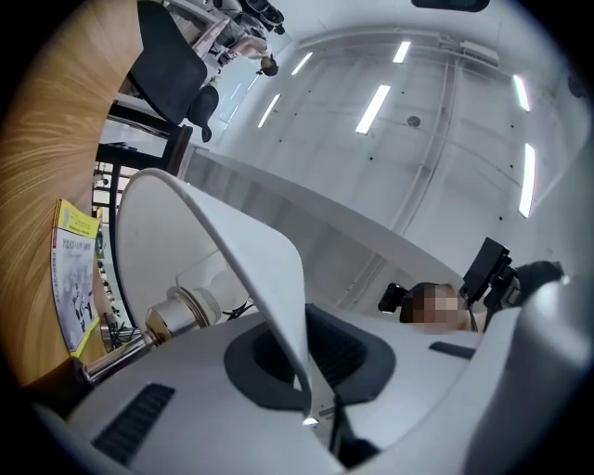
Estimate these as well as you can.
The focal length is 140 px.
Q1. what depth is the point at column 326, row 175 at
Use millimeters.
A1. About 3049 millimeters from the camera.

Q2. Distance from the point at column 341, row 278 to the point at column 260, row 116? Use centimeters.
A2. About 569.2 centimeters apart.

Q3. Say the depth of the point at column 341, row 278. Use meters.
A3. 2.598 meters from the camera.

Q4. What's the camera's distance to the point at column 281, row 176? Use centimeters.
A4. Maybe 384.0 centimeters.

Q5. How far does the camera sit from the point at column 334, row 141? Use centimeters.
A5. It's about 294.7 centimeters away.

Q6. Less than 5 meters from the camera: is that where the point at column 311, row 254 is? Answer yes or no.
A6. Yes.

